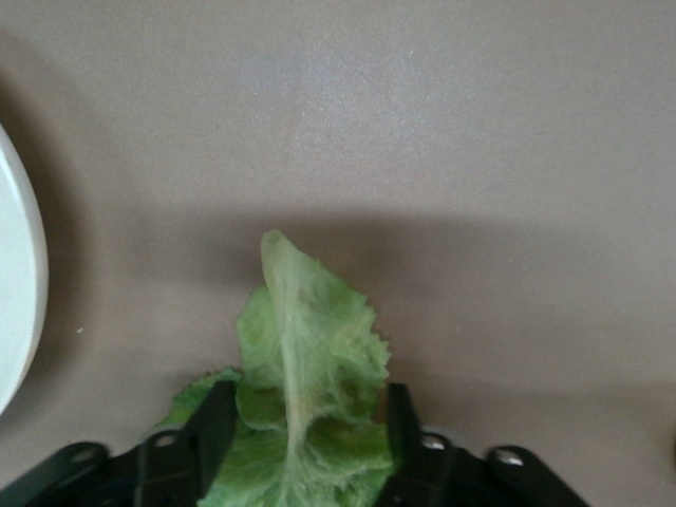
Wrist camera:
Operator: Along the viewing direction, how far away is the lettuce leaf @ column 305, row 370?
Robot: Depth: 0.145 meters.
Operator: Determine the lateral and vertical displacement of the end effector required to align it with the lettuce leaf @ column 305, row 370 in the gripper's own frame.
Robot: Move 0.002 meters to the left and 0.021 meters up.
